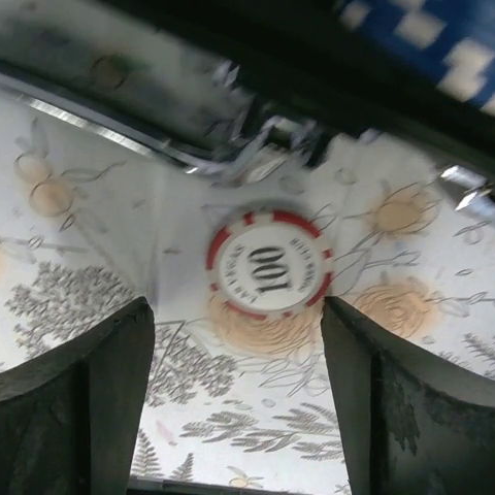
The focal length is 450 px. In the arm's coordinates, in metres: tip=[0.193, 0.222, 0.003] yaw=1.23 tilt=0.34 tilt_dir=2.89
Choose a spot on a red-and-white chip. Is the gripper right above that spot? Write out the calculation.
Red-and-white chip: at (267, 258)
Spot straight below the gripper: (238, 302)
Gap right in the image: about 0.009 m
Gap up in the image: about 0.018 m
Image right, in the arm's axes = (cos(yaw), sin(yaw)) = (cos(1.23), sin(1.23)) = (0.334, 0.942)
Image up, in the arm's axes = (-sin(yaw), cos(yaw)) = (-0.942, 0.334)
Move = gap right * image right + gap up * image up = 0.009 * (0.334, 0.942) + 0.018 * (-0.942, 0.334) = (-0.014, 0.014) m
Goal = tip + move = (0.193, 0.222) + (-0.014, 0.014) = (0.179, 0.236) m
Length of the move = sqrt((-0.014)^2 + 0.014^2) = 0.01980 m
Lined up (within 0.02 m)? 0.01980 < 0.02, so yes
